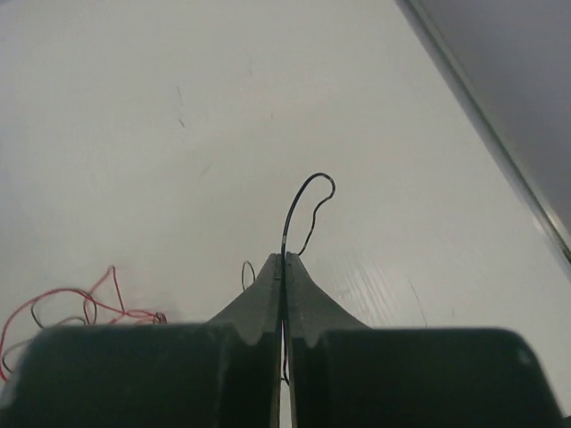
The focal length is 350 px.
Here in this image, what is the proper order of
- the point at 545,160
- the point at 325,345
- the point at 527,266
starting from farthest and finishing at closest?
the point at 545,160, the point at 527,266, the point at 325,345

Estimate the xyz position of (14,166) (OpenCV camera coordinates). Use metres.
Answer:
(-0.326, -0.063, 0.413)

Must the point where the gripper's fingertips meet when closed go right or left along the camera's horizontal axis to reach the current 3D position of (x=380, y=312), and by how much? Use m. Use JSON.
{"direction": "right", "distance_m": 0.091}

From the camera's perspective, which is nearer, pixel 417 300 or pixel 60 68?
pixel 417 300

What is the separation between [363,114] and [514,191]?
0.565 ft

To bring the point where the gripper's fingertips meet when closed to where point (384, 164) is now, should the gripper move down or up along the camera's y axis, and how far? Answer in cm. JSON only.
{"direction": "up", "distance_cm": 7.5}

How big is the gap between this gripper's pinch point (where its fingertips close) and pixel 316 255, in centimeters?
20.4

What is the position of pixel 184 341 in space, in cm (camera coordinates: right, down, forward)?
(-1.0, 1.2, 3.3)

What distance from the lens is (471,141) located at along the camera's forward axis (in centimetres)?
36.3

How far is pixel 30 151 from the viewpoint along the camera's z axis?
41.7cm

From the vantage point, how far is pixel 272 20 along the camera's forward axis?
429 mm

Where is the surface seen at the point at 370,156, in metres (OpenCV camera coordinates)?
(0.090, -0.066, 0.370)

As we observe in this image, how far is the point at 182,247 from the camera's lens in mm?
367

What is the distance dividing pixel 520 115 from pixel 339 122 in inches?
7.58

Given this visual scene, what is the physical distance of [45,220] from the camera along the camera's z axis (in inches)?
15.40

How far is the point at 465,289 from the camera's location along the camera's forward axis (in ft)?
1.07

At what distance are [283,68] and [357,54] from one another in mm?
88

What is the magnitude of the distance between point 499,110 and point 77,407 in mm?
461

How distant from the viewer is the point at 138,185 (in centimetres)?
39.0

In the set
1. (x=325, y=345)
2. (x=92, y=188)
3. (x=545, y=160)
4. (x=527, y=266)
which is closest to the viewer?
(x=325, y=345)

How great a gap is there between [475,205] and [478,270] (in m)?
0.07

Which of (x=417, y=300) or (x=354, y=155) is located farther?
(x=354, y=155)

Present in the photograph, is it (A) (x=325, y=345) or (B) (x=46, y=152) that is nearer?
(A) (x=325, y=345)

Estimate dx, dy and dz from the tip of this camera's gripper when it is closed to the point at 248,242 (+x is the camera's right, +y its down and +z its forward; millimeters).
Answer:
(-38, 7, 211)

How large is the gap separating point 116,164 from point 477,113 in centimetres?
41.1

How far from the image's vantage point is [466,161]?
14.08 inches

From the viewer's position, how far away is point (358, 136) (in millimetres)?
378
